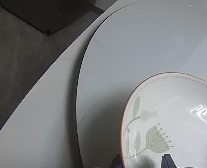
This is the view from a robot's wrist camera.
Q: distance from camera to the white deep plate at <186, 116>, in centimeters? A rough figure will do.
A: 21cm
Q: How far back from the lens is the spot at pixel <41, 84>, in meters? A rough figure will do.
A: 0.26m
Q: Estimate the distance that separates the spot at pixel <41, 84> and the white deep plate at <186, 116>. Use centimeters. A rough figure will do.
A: 18cm
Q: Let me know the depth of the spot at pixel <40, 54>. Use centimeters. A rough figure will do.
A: 134cm
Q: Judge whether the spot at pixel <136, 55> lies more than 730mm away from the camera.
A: no
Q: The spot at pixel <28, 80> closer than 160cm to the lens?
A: yes
